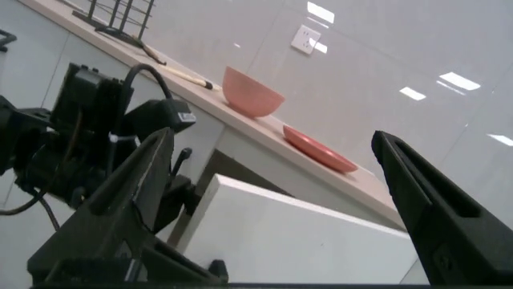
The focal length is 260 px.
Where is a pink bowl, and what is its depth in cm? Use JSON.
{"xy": [253, 99], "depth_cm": 51.9}
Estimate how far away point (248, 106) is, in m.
0.528
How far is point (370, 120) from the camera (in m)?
0.959
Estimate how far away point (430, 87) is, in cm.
90.8
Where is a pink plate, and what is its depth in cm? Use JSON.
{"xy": [305, 144], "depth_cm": 46.6}
